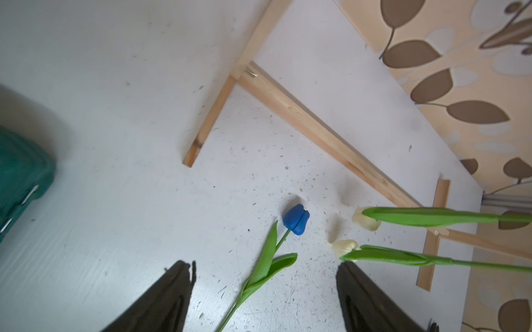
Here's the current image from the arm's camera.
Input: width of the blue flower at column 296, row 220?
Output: 0.033 m or so.
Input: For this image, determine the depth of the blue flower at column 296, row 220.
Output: 0.278 m.
